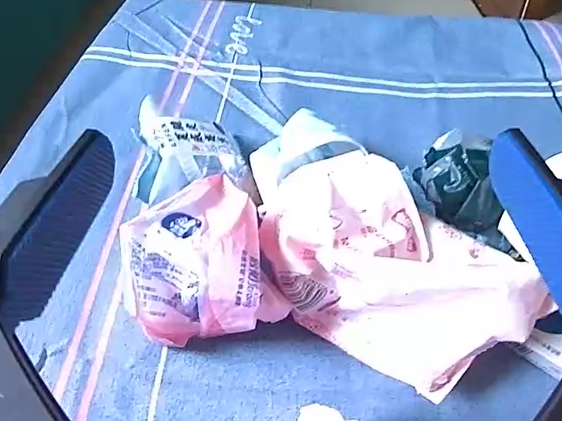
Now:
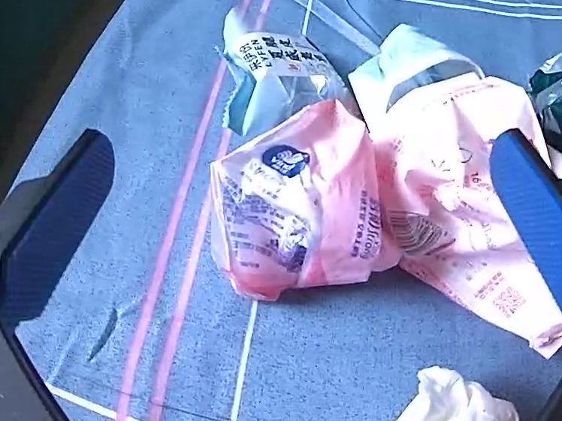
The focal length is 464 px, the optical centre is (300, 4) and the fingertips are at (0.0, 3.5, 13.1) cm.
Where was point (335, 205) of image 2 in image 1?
[218, 262]
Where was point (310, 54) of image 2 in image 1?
[213, 136]
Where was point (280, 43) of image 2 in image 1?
[186, 126]
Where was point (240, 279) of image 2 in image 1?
[149, 326]
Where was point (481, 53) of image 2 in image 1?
[384, 132]
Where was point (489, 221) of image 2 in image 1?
[361, 280]
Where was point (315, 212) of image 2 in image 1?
[204, 267]
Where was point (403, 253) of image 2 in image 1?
[293, 308]
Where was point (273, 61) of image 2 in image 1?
[178, 142]
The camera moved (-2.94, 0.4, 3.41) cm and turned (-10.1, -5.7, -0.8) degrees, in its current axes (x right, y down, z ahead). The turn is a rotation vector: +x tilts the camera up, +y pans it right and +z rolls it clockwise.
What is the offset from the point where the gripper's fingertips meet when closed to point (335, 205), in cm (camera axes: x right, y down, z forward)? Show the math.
Same point in image 1: (218, 262)
Lens distortion: too large to triangulate
Depth by eye ≈ 15.1 cm
Right of the camera ≈ 1.2 cm
Down from the camera ≈ 7.1 cm
From the fingertips = (right, down, depth) - fingertips = (1.2, 7.1, 15.1) - (0.0, 3.5, 13.1) = (1.2, 3.6, 2.0) cm
Would the fingertips close on that exact spot? no
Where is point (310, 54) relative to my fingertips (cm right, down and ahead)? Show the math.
Same point in image 1: (213, 136)
Lens distortion: too large to triangulate
Depth by eye ≈ 23.4 cm
Right of the camera = (x - centre x) × depth / focal length = (310 - 300) × 23.4 / 464 = 0.5 cm
Down from the camera = (y - centre y) × depth / focal length = (54 - 4) × 23.4 / 464 = 2.5 cm
From the fingertips = (right, down, depth) - fingertips = (0.5, 2.5, 23.4) - (0.0, 3.5, 13.1) = (0.5, -1.0, 10.3) cm
Would the fingertips close on that exact spot? no
